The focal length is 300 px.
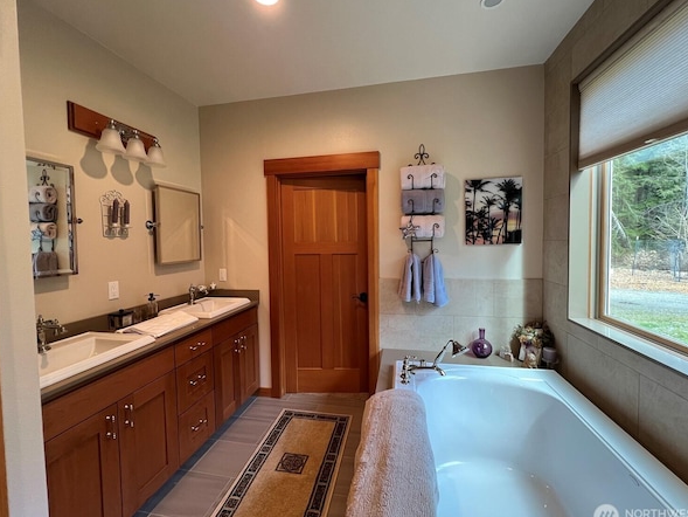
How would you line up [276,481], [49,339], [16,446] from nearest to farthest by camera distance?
1. [16,446]
2. [49,339]
3. [276,481]

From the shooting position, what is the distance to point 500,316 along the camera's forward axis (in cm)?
229

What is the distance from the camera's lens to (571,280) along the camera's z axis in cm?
186

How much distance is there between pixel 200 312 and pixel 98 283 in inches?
24.4

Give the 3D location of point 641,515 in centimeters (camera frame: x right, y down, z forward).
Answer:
(106, 91, 107)

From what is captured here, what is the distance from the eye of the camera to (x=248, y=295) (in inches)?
106

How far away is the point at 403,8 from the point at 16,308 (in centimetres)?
209

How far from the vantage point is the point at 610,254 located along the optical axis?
1.73 m

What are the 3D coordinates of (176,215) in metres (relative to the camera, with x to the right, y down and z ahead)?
(-1.36, -0.35, 2.39)

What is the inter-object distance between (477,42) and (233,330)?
2621mm

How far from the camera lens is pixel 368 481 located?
1034 mm

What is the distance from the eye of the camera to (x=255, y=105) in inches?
102

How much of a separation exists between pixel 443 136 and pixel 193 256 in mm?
2310

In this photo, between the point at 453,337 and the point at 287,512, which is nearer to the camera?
the point at 287,512

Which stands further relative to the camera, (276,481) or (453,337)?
(453,337)

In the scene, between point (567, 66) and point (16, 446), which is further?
point (567, 66)

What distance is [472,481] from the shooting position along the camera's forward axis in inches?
64.1

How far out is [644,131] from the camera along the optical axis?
1336 millimetres

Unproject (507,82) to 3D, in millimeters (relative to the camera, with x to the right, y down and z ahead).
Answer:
(1210, -1304, 2187)

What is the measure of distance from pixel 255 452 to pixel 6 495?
142 centimetres

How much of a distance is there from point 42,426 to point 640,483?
2.13 meters

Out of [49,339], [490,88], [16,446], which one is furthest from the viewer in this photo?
[490,88]

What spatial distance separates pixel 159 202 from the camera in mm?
2205
